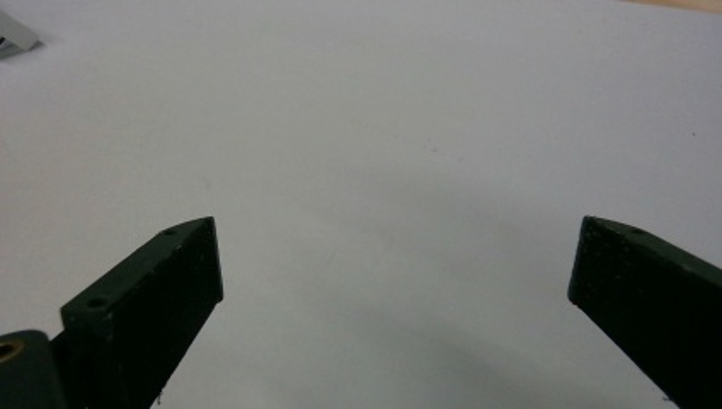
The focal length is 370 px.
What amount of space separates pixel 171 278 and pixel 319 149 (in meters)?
0.14

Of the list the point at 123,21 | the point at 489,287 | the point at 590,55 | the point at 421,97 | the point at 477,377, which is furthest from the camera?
the point at 123,21

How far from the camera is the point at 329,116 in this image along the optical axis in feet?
0.71

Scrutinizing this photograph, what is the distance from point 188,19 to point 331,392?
319 millimetres

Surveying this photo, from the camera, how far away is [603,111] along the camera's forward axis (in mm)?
209

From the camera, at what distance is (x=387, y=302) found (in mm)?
141

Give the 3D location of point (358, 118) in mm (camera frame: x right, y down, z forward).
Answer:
(-1, -49, 214)

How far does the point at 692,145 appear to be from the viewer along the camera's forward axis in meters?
0.19

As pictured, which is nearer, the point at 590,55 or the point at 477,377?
the point at 477,377

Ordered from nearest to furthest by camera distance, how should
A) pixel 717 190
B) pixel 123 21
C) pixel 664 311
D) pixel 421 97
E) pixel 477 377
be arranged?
pixel 664 311
pixel 477 377
pixel 717 190
pixel 421 97
pixel 123 21

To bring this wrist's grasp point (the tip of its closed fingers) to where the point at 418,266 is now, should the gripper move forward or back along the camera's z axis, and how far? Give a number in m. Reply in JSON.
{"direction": "forward", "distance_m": 0.038}

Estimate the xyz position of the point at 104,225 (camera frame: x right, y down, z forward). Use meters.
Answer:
(-0.119, 0.010, 0.171)

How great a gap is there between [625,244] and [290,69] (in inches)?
8.93

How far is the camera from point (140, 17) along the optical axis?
0.32 m

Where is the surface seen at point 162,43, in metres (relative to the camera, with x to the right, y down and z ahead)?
(-0.153, -0.124, 0.285)

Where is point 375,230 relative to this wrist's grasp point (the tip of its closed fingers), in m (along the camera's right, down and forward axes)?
(-0.002, 0.005, 0.051)

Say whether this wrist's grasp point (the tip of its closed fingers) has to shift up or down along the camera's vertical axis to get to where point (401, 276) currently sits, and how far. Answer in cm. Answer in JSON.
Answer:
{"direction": "down", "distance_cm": 2.2}

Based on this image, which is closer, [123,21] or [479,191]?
[479,191]

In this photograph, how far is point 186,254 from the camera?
0.08 m

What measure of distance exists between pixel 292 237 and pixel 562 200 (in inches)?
4.88

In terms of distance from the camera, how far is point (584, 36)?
265mm

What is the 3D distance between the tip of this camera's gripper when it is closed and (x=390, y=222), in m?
0.05

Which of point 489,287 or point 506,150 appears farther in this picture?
point 506,150

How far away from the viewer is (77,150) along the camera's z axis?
20.7 centimetres

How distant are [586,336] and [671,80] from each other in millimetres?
191

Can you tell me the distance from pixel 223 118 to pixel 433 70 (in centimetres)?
13.7

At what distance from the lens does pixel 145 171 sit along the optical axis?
194 mm
